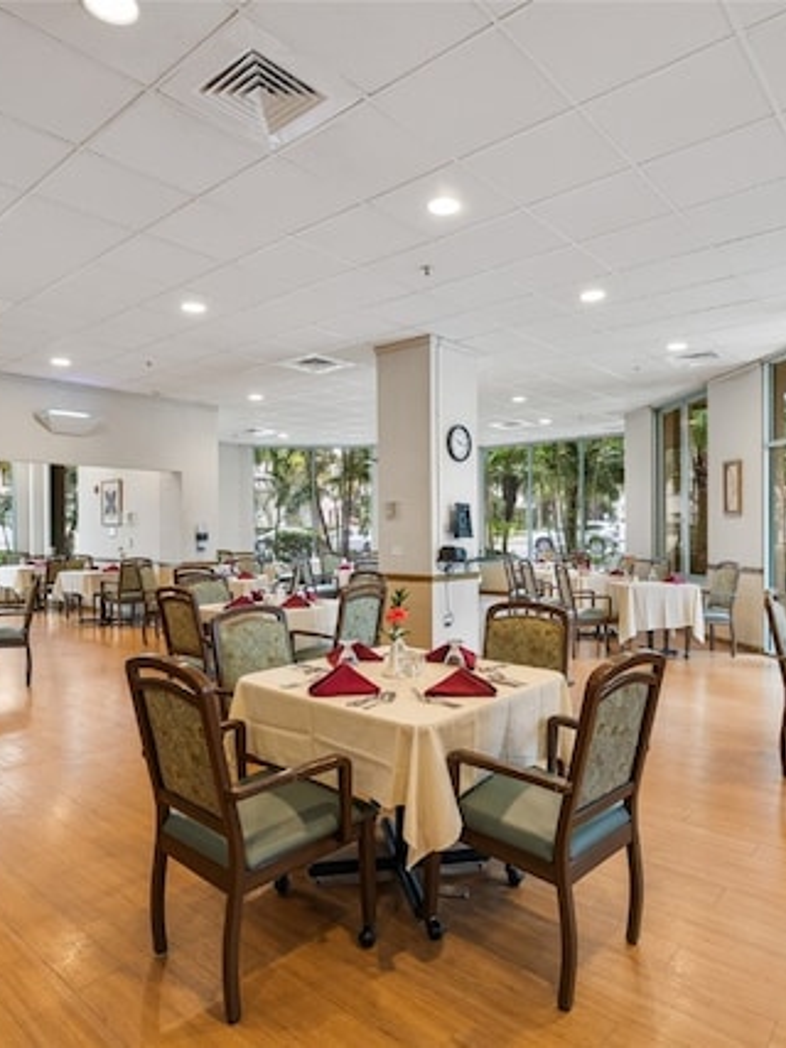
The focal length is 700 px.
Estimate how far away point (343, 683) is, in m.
2.750
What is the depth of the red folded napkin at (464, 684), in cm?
268.4
